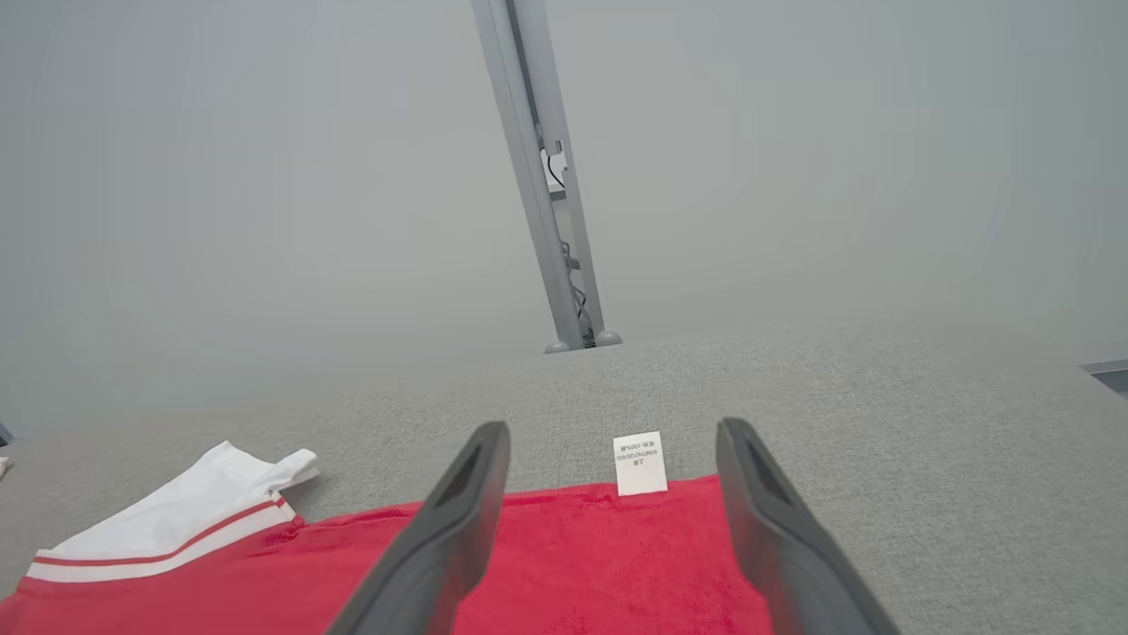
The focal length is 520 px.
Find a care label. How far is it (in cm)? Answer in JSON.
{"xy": [637, 450], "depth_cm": 26.6}
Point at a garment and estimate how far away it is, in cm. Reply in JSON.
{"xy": [159, 625], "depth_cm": 24.4}
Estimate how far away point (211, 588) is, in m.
0.257
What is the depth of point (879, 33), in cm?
55.3
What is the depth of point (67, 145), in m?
0.602
